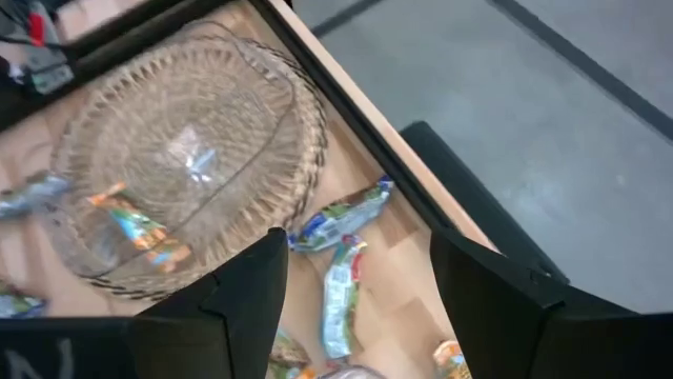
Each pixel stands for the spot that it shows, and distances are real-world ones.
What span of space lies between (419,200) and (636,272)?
1146mm

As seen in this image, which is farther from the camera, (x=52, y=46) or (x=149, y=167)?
(x=52, y=46)

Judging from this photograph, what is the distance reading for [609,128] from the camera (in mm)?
1258

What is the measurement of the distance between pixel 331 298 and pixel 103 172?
1.130 ft

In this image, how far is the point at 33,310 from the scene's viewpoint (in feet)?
1.251

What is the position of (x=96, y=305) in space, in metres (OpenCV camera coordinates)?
(-0.272, 0.136, 0.389)

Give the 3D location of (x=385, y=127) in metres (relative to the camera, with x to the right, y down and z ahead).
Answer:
(0.061, -0.071, 0.413)

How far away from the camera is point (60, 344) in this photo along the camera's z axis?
0.117ft

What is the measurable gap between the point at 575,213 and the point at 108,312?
1333 mm

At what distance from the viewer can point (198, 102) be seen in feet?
1.537

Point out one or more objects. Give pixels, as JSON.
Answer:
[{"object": "wire basket", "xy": [180, 158]}]

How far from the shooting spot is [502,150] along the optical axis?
127.7 cm

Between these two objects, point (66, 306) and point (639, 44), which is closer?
point (66, 306)

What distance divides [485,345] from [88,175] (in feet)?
1.698

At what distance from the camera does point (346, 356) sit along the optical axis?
13.30 inches

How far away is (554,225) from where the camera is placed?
1157 millimetres

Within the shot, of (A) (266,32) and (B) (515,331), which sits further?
(A) (266,32)

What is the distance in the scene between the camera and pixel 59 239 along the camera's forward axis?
42.3 cm
